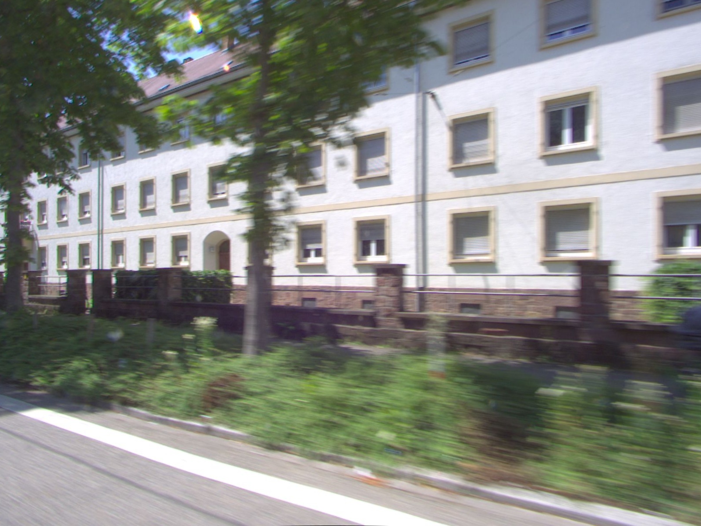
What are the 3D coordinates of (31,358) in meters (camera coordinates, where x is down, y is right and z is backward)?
(1.38, -4.81, -6.26)

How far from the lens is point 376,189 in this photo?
15.7 m

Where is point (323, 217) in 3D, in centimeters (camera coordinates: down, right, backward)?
(-170, -109, -1684)

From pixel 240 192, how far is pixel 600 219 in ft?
35.8

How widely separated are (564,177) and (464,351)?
7.39 metres

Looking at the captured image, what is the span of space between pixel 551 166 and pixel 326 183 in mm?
7868

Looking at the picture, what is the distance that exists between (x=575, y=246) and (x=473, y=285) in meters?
3.02

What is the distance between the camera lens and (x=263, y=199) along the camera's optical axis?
5220 millimetres

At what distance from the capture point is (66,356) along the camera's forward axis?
6110 millimetres

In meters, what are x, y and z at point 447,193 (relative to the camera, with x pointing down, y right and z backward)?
(-2.19, 3.18, -14.36)

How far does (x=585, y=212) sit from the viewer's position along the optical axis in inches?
492

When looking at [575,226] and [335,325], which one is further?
[575,226]

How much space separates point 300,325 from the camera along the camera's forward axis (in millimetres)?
9698

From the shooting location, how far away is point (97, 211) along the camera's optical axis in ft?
82.6

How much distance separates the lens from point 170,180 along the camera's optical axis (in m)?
21.7

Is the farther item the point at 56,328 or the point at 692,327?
the point at 56,328

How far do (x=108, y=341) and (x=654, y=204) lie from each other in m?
12.9

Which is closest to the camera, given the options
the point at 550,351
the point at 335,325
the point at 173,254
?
the point at 550,351

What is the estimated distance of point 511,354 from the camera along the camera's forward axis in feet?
24.2

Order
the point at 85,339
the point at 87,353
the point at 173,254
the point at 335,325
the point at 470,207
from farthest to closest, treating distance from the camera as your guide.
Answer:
the point at 173,254 > the point at 470,207 > the point at 335,325 > the point at 85,339 > the point at 87,353

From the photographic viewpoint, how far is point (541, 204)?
12.9 metres

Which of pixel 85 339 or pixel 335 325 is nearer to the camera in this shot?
pixel 85 339

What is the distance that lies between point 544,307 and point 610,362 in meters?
6.29
